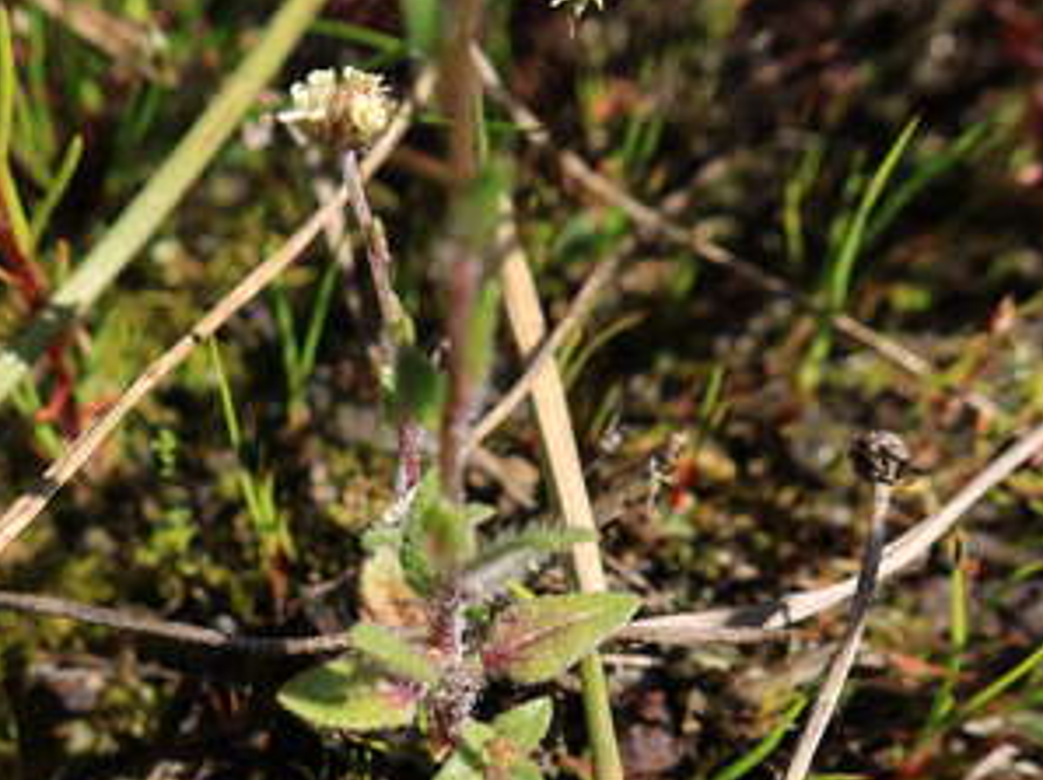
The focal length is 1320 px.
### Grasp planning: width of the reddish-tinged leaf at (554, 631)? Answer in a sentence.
The breadth of the reddish-tinged leaf at (554, 631) is about 0.006 m.

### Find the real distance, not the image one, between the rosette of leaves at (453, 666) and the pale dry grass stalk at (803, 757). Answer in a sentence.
In the real scene, the rosette of leaves at (453, 666) and the pale dry grass stalk at (803, 757) are separated by 0.029 m, point to point.

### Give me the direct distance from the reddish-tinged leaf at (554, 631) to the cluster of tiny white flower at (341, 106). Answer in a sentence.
As the crow flies, the reddish-tinged leaf at (554, 631) to the cluster of tiny white flower at (341, 106) is 0.043 m.

